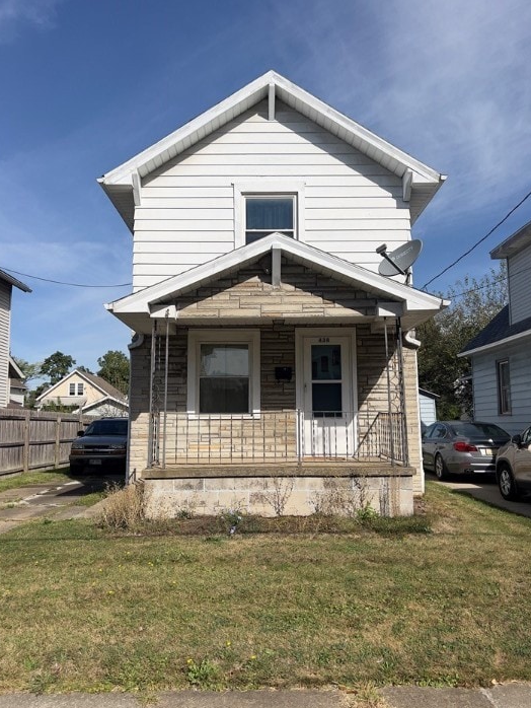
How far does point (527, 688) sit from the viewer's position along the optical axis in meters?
3.40

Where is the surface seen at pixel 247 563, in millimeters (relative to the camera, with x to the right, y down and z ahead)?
(-186, 2196, 5762)

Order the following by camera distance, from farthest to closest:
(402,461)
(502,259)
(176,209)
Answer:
(502,259)
(176,209)
(402,461)

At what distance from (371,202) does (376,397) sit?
3622 mm

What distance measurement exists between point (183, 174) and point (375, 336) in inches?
184

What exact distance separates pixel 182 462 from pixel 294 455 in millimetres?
1937

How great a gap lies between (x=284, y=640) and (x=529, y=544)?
4.13 metres

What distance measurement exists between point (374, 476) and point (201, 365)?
12.1 feet

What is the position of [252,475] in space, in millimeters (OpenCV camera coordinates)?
(-187, 1784, 8090)

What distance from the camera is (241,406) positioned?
9.88 m

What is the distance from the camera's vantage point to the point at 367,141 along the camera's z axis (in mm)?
10041

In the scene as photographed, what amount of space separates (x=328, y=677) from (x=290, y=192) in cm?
853

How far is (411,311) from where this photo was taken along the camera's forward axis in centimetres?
845

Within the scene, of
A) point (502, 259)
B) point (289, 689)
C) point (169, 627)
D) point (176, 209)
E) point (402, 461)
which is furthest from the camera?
point (502, 259)

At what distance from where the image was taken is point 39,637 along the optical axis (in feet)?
13.0

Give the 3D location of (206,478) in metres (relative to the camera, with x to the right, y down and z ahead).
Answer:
(-0.87, 1.82, 8.07)

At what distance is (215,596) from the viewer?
15.7 feet

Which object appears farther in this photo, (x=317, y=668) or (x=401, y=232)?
(x=401, y=232)

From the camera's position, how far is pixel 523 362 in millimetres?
15091

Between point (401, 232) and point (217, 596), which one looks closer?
point (217, 596)

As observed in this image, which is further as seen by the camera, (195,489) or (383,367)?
(383,367)

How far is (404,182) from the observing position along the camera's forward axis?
10.0 metres

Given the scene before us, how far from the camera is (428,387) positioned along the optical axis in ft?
112
